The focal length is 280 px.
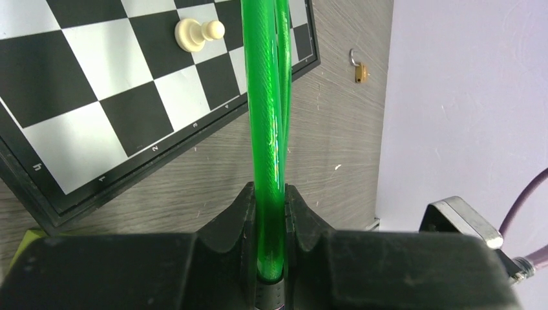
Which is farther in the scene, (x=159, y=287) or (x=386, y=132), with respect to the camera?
(x=386, y=132)

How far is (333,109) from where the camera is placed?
45.0cm

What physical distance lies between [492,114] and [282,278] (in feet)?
2.32

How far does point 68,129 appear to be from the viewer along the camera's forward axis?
13.7cm

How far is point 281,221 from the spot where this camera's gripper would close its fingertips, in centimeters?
3.7

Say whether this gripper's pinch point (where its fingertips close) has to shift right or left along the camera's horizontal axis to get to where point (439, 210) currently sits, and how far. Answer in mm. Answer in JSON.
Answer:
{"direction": "right", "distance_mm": 116}

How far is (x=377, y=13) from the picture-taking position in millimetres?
599

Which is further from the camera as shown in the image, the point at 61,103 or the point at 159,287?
the point at 61,103

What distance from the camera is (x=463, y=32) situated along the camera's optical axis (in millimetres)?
644

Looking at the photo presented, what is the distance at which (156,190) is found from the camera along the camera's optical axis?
20.2 centimetres

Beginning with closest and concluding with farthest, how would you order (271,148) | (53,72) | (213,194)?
(271,148) → (53,72) → (213,194)

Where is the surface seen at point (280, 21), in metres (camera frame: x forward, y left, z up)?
(0.109, -0.002, 0.053)

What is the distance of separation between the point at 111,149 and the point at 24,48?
5.8cm

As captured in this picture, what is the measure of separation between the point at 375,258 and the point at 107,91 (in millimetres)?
162

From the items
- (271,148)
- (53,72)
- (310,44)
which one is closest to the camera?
(271,148)

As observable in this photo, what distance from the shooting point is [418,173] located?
0.69 meters

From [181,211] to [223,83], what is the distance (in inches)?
4.21

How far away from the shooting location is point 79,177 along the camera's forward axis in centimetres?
14.2

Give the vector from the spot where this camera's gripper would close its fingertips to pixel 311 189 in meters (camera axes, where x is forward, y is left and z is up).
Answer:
(0.259, -0.057, -0.031)

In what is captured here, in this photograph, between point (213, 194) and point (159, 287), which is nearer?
point (159, 287)

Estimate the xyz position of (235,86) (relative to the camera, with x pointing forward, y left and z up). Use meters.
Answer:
(0.231, 0.032, 0.057)

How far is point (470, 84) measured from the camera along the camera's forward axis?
636mm

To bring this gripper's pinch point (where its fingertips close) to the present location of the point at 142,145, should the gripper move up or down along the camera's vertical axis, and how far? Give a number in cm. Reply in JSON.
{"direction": "up", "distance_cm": 2.5}

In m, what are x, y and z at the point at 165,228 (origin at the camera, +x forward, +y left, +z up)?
(0.211, 0.083, -0.056)

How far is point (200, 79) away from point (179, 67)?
1.8cm

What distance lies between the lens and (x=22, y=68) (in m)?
0.12

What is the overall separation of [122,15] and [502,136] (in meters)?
0.74
